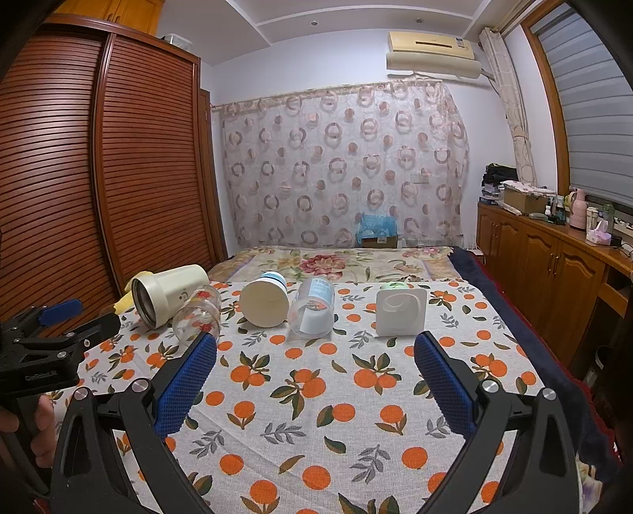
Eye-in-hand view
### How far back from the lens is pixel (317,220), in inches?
roughly 87.9 inches

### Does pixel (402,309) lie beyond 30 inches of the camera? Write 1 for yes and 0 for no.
0

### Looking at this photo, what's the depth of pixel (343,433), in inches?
roughly 6.7 inches

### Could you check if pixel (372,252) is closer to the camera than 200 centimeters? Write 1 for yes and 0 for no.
1

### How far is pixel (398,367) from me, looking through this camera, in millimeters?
roughly 236 millimeters

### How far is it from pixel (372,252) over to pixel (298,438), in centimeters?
roughly 136.2 centimeters

